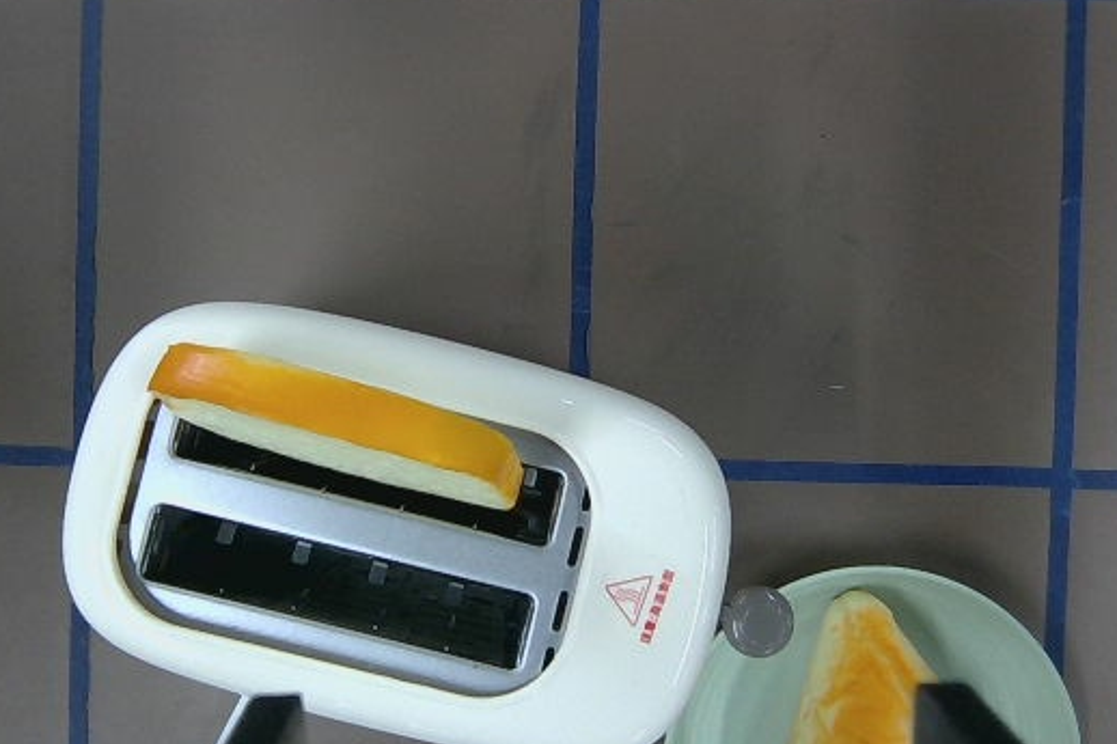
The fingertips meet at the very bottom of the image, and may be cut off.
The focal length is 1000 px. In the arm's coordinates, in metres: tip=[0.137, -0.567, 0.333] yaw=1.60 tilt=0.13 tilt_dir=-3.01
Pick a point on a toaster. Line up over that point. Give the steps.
Toaster: pixel (540, 628)
Going straight down, the gripper lands at: (574, 538)
Gap right in the image ≈ -0.012 m
Gap up in the image ≈ -0.030 m
Image right, in the arm's axes = (cos(yaw), sin(yaw)) = (cos(1.60), sin(1.60)) = (-0.029, 1.000)
Image up, in the arm's axes = (-sin(yaw), cos(yaw)) = (-1.000, -0.029)
Move = gap right × image right + gap up × image up = -0.012 × (-0.029, 1.000) + (-0.030) × (-1.000, -0.029) = (0.030, -0.011) m
Goal = tip + move = (0.137, -0.567) + (0.030, -0.011) = (0.167, -0.578) m
Distance to move = √(0.030² + (-0.011)²) = 0.032 m
Lined up to begin with (within 0.02 m)? 0.032 ≥ 0.02, so no
